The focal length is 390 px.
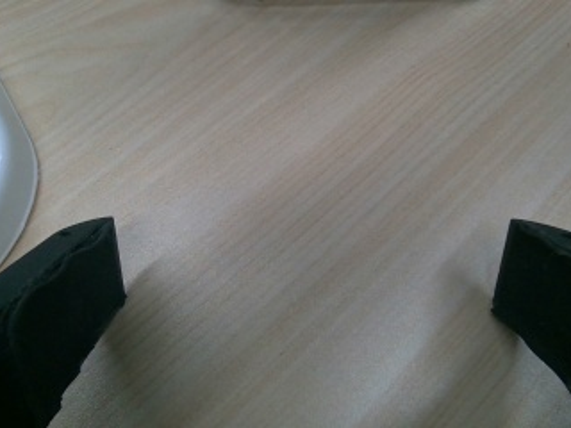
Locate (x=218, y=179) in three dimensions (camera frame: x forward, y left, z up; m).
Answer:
(0.113, 0.020, 0.010)

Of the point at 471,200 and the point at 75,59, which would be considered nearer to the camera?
the point at 471,200

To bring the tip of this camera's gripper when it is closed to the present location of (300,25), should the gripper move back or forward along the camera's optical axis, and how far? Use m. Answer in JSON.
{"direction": "forward", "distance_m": 0.028}

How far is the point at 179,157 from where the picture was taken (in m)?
0.116

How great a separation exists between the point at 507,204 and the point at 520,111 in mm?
36

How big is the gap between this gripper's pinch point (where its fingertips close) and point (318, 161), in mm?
24

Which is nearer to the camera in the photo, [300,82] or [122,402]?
[122,402]

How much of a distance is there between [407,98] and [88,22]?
0.390ft

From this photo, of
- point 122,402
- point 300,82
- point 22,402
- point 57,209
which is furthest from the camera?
point 300,82

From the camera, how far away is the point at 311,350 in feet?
0.306

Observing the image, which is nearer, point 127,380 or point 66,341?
point 66,341

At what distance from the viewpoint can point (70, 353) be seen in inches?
2.59

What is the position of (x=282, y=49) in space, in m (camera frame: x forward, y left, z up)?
(0.137, 0.001, 0.058)

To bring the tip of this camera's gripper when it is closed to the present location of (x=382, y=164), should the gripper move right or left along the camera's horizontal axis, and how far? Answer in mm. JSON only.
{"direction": "right", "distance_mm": 23}

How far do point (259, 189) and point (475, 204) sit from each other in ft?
0.202

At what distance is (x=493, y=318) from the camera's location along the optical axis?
0.320 ft

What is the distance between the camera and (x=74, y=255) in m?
0.068

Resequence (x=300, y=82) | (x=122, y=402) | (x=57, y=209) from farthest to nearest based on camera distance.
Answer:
(x=300, y=82) → (x=57, y=209) → (x=122, y=402)

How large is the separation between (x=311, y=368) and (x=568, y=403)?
5.9 centimetres

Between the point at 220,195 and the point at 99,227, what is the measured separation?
0.129ft

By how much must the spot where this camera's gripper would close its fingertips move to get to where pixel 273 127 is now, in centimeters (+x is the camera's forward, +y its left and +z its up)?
(0.8, 1.0, 3.5)

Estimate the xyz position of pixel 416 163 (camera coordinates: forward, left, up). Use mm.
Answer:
(117, -39, 15)

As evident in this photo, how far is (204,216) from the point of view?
0.108 meters

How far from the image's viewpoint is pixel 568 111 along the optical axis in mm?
127

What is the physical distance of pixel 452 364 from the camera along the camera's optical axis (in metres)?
0.093

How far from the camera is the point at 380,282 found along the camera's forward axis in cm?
10.1
